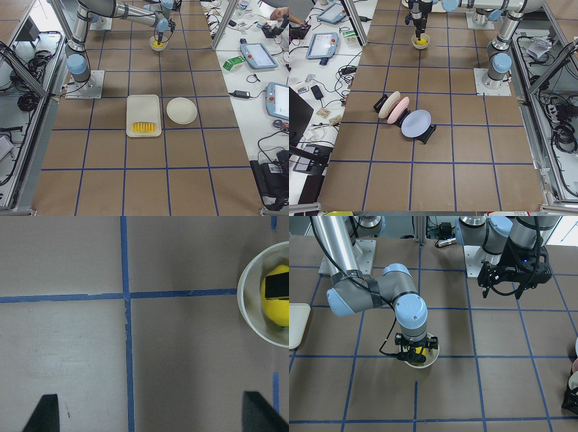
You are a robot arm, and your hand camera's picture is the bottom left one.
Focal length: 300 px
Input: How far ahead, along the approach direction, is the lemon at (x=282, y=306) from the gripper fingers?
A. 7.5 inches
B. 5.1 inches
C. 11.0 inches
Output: C
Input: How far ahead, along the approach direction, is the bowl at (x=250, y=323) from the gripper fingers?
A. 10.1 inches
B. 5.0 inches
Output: A
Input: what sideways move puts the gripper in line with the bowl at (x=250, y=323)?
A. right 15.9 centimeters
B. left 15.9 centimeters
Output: A
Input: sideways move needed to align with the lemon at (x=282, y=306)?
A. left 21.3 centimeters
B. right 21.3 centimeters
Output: B
